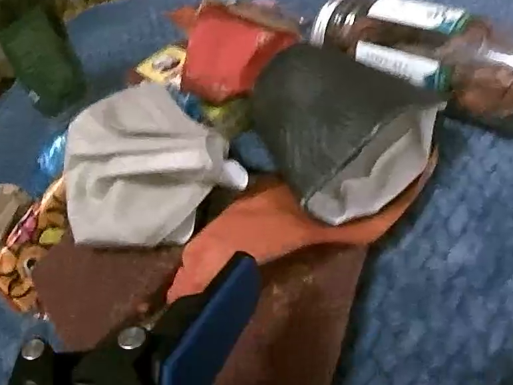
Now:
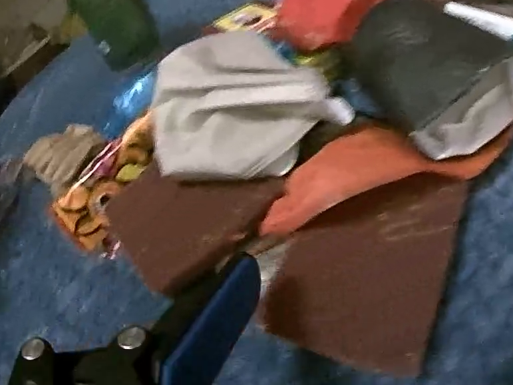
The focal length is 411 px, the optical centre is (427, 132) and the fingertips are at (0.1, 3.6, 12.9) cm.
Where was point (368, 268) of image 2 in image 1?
[263, 344]
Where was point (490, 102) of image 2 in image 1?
[398, 151]
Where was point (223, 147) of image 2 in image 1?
[126, 216]
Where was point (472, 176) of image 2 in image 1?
[371, 239]
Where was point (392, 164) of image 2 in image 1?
[282, 236]
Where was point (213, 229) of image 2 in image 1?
[123, 298]
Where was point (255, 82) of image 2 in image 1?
[153, 147]
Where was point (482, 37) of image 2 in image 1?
[385, 86]
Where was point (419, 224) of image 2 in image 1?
[313, 295]
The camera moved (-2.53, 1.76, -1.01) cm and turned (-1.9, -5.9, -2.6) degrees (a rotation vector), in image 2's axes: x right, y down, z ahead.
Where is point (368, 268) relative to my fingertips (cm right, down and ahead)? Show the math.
Same point in image 1: (263, 344)
Lens distortion: too large to triangulate
Estimated depth: about 13.3 cm
Right of the camera: about -2.0 cm
Down from the camera: about 4.6 cm
From the fingertips = (right, down, depth) - fingertips = (-2.0, 4.6, 13.3) - (0.1, 3.6, 12.9) = (-2.1, 1.0, 0.4) cm
Between the fingers? maybe
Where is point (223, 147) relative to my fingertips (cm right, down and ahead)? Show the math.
Same point in image 1: (126, 216)
Lens distortion: too large to triangulate
Estimated depth: about 15.3 cm
Right of the camera: about -8.3 cm
Down from the camera: about 0.6 cm
From the fingertips = (right, down, depth) - fingertips = (-8.3, 0.6, 15.3) - (0.1, 3.6, 12.9) = (-8.4, -3.0, 2.4) cm
Between the fingers? no
